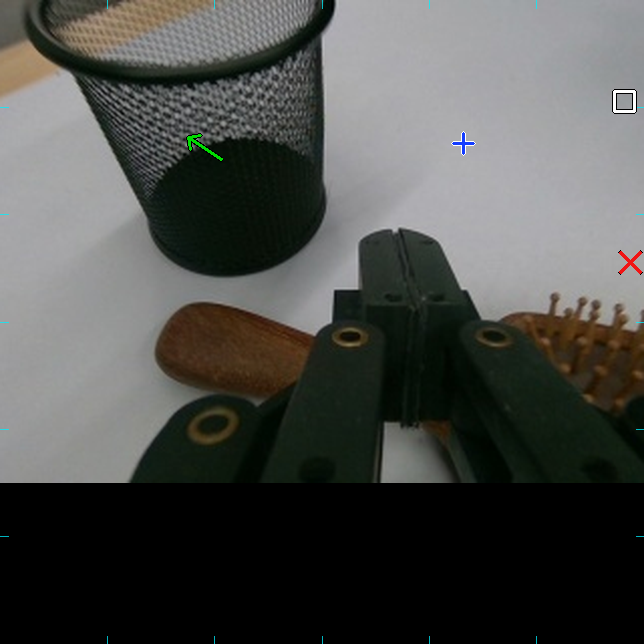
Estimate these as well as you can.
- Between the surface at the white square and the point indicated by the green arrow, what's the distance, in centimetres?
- 26.3 cm
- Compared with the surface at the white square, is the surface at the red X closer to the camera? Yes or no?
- yes
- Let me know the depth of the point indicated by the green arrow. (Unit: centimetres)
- 13.2 cm
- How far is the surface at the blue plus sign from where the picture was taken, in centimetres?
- 23.6 cm
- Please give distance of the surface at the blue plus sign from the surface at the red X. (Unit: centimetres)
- 10.1 cm
